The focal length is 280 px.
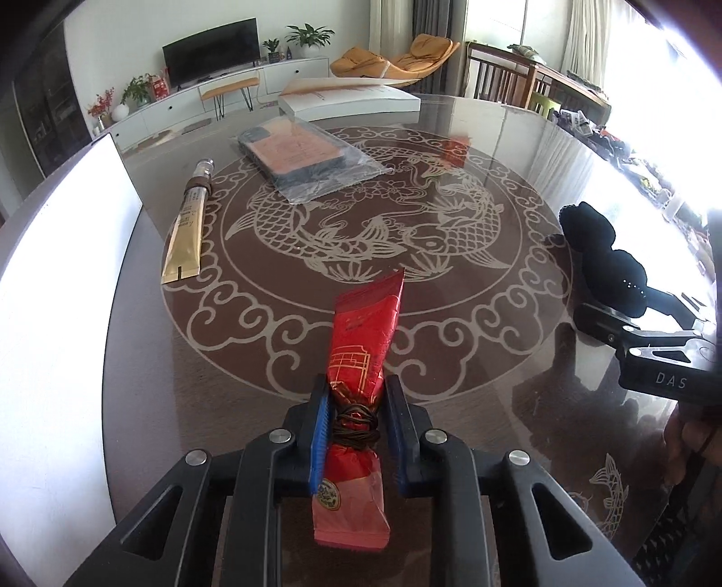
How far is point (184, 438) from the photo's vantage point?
11.3 centimetres

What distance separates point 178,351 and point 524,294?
22.1 centimetres

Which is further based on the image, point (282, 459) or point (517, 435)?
point (517, 435)

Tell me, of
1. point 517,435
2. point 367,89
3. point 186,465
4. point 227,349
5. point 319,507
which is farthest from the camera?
point 367,89

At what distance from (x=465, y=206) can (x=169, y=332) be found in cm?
24.2

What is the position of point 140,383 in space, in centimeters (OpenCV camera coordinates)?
(-12.8, 4.2, 12.7)

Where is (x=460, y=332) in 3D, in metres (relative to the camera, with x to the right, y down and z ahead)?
(0.059, 0.011, 0.146)

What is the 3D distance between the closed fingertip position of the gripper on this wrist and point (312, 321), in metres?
0.04

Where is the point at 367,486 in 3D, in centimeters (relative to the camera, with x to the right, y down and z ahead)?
(0.5, 6.1, 8.5)

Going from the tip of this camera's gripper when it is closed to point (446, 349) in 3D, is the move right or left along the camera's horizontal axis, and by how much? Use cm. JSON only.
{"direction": "right", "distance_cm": 5.0}

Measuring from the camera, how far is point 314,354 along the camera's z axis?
140 mm

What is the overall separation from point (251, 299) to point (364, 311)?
7.4 centimetres

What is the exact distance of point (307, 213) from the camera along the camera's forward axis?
20.1 centimetres

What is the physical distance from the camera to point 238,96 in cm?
176.8

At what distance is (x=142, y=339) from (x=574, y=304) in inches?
11.86

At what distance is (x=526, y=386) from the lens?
12.8cm

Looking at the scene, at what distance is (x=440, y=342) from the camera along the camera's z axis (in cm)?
14.3

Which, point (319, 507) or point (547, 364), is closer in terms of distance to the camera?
point (319, 507)

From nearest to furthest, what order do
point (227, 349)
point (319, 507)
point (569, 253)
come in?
point (319, 507)
point (227, 349)
point (569, 253)

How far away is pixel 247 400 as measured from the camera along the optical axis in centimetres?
12.6

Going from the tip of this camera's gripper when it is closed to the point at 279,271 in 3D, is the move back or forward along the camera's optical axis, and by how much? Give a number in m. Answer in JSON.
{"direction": "forward", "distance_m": 0.039}

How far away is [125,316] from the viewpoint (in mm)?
152

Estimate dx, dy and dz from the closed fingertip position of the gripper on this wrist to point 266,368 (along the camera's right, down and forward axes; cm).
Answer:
(-4.4, -0.7, 0.5)

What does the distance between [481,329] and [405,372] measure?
53 mm

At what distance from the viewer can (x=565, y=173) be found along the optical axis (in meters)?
0.28

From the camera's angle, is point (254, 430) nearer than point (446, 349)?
Yes

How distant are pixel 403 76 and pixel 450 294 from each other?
80.82 inches
